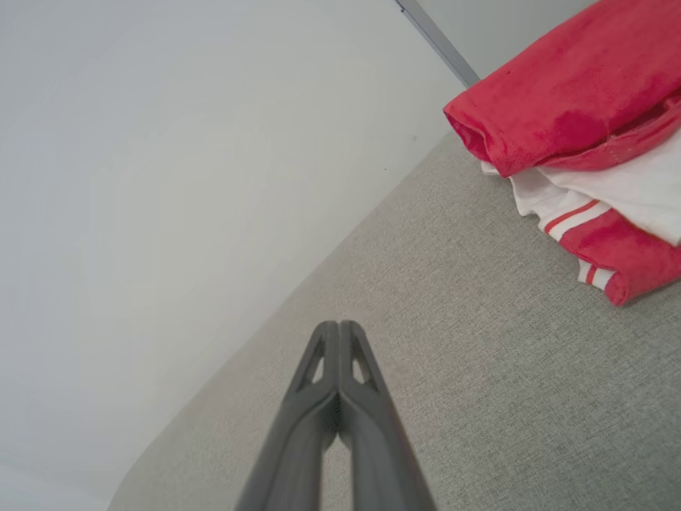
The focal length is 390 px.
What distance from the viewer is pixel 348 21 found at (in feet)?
1.772

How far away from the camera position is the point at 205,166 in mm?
601

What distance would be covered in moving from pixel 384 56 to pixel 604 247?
48.2 centimetres

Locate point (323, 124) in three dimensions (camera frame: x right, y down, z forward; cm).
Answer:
(-2.7, -19.9, 59.8)

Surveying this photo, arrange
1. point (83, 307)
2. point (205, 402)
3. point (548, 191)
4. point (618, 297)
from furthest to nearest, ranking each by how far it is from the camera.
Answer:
point (83, 307), point (205, 402), point (548, 191), point (618, 297)

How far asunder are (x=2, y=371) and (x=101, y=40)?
590 millimetres

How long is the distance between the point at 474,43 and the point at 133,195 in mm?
554

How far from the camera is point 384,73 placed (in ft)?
1.886

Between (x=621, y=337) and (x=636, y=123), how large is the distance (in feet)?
0.367

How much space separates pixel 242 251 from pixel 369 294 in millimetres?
375

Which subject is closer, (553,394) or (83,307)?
(553,394)

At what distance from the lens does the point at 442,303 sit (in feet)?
0.841

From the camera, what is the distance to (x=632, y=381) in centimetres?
15.6

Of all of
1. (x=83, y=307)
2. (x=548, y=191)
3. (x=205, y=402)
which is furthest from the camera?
(x=83, y=307)

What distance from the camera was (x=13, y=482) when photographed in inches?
31.25

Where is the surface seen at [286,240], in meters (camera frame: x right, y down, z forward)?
(-0.093, -0.026, 0.670)

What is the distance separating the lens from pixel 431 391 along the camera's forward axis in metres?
0.224

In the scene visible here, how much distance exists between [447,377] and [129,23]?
1.843 feet

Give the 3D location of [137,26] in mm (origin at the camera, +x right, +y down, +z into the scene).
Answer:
(-261, -294, 495)

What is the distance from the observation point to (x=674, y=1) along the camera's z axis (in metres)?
0.199

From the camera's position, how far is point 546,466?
16.2 cm

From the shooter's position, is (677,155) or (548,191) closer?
(677,155)

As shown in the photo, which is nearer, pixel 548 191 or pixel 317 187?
pixel 548 191
